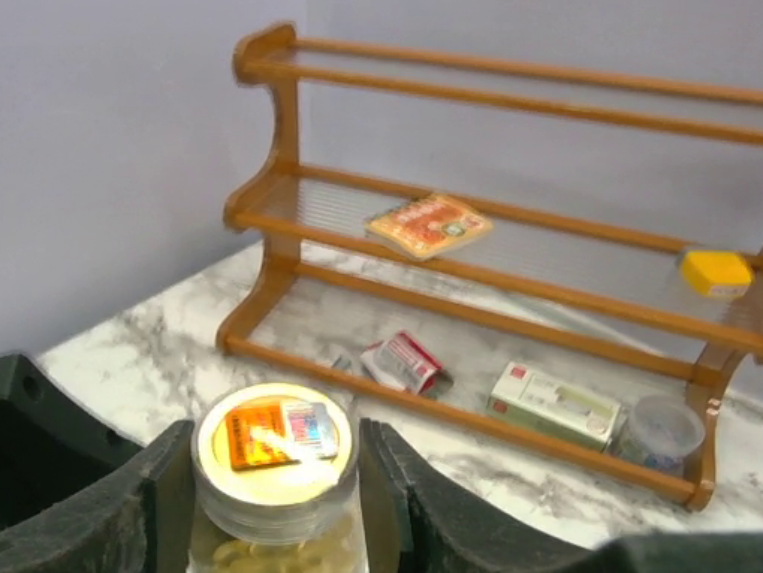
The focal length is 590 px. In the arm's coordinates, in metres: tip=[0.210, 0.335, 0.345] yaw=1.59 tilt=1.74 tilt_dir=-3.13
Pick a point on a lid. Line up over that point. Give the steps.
Lid: at (276, 434)
Spot straight below the gripper: (279, 432)
Gap right in the picture: about 0.000 m
Gap up in the picture: about -0.006 m
Picture right, in the arm's axes = (cos(yaw), sin(yaw)) = (cos(1.59), sin(1.59)) = (-0.019, 1.000)
Picture up, in the arm's axes = (-sin(yaw), cos(yaw)) = (-1.000, -0.019)
Move = gap right * picture right + gap up * picture up = 0.000 * (-0.019, 1.000) + (-0.006) * (-1.000, -0.019) = (0.006, 0.000) m
Target = tip + move = (0.210, 0.335) + (0.006, 0.000) = (0.216, 0.335) m
Distance to move = sqrt(0.006^2 + 0.000^2) = 0.006 m
Lined up already (within 0.02 m)? 0.006 < 0.02, so yes
